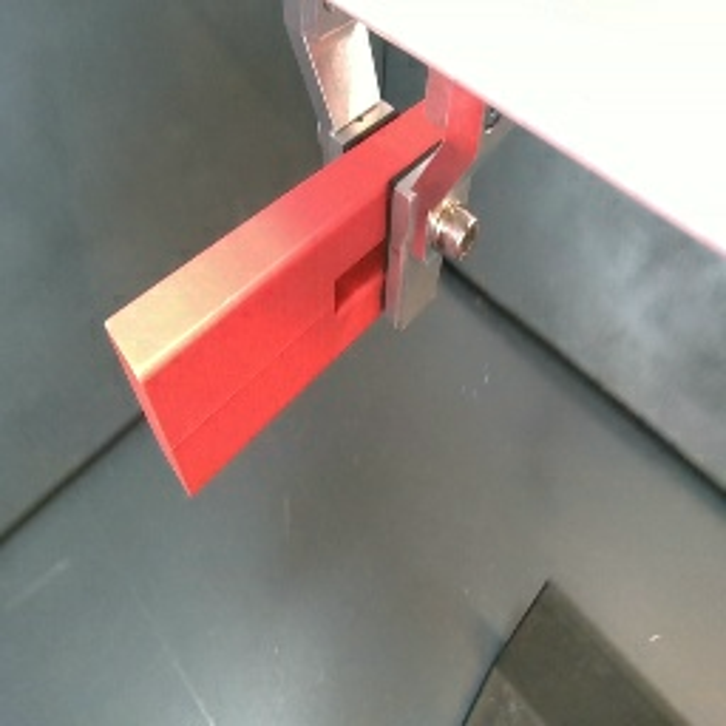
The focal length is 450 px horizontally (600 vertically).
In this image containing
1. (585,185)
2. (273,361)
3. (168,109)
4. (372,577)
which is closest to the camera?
(273,361)

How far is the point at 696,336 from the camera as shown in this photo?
25.5 centimetres

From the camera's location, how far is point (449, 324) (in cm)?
30.7

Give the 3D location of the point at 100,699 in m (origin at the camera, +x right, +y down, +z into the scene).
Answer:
(-0.115, 0.113, 0.199)

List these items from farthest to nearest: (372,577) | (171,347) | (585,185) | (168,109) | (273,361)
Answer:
(585,185) → (168,109) → (372,577) → (273,361) → (171,347)

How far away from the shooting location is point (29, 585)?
0.219 m

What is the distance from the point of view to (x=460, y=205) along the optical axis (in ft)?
0.406

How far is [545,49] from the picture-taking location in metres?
0.069

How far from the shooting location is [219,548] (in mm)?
231

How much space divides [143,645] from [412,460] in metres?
0.155

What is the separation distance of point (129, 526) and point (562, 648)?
0.710ft

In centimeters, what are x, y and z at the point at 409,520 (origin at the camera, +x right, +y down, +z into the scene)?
(3.0, 6.3, 24.3)

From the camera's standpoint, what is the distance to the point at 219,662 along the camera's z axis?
0.208 m

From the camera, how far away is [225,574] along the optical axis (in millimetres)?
226

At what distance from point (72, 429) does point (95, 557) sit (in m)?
0.053

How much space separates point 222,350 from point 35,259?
185 mm

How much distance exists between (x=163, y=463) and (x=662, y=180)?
25.0cm

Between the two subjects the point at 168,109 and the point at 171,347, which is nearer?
the point at 171,347

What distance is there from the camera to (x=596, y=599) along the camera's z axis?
0.747 ft

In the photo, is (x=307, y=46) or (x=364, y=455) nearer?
(x=307, y=46)

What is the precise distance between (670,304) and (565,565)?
0.133m

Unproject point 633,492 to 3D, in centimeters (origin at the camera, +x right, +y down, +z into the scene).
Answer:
(16.2, 5.5, 25.6)

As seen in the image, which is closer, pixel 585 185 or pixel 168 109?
pixel 168 109
